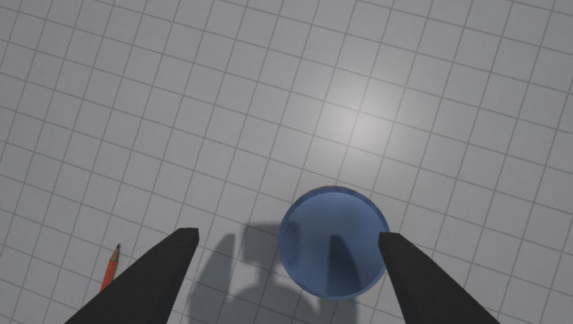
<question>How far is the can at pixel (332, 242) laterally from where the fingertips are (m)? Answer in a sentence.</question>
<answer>The lateral shift required before the jaws line up with the can at pixel (332, 242) is 0.03 metres right.</answer>
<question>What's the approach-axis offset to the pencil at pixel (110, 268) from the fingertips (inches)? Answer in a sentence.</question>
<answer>Depth-wise, along the approach, the pencil at pixel (110, 268) lies in front of the fingers by 5 inches.</answer>
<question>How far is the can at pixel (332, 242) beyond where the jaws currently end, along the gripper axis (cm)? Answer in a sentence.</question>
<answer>The approach depth from the fingertips to the can at pixel (332, 242) is about 9 centimetres.</answer>
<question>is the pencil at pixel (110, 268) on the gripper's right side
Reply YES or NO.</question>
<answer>NO</answer>
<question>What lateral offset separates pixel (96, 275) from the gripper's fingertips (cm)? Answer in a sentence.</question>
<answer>I need to move sideways to line up with pixel (96, 275), and the move is 18 centimetres left.</answer>
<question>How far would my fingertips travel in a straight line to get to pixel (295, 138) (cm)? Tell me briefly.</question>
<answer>Straight-line range from the fingertips to pixel (295, 138): 16 centimetres.</answer>
